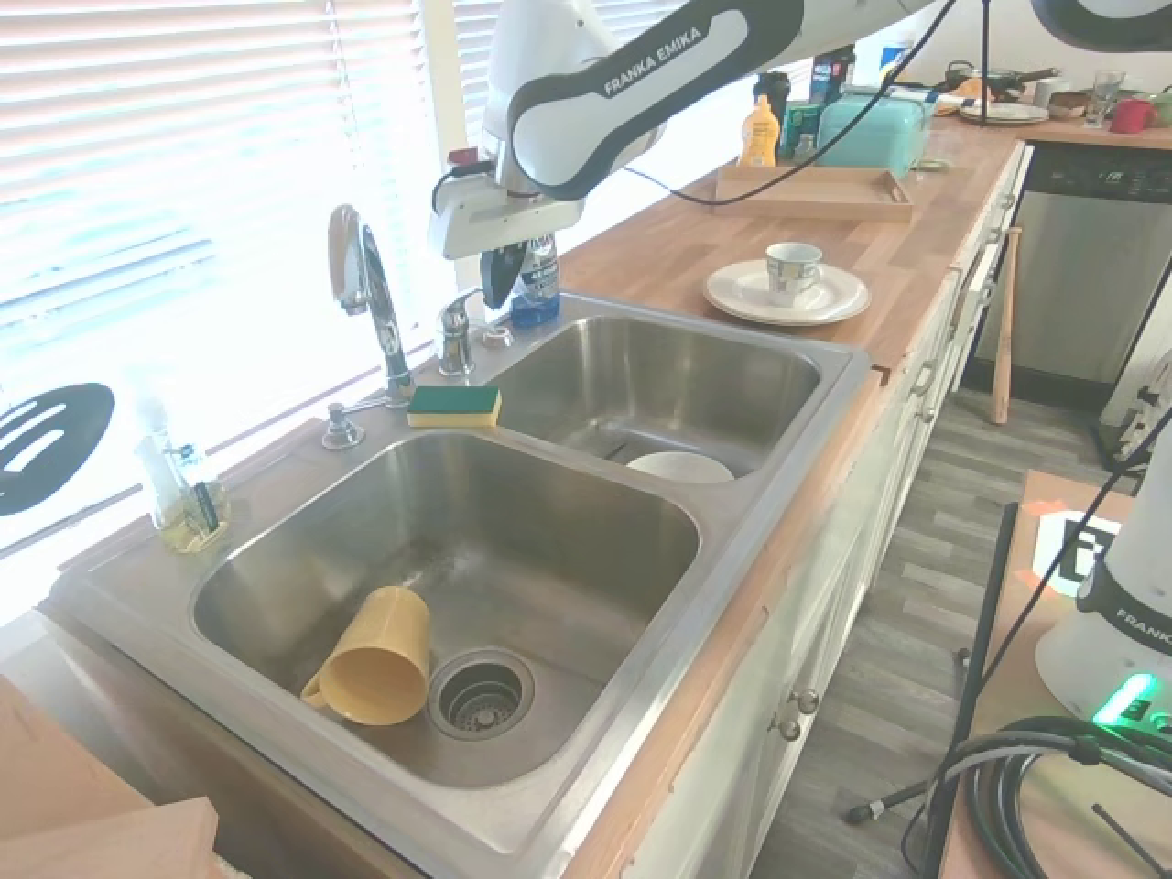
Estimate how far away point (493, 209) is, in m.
0.754
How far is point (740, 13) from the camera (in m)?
0.500
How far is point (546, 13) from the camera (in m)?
0.624
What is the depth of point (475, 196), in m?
0.722
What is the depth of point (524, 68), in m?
0.652
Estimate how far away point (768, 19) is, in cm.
49.6
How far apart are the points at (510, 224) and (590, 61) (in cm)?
19.2
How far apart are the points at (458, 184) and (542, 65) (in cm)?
13.8
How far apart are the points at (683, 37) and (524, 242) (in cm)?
34.6
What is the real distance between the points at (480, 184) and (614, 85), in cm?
22.3
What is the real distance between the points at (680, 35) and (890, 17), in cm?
15.1
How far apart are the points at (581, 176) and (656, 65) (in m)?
0.103
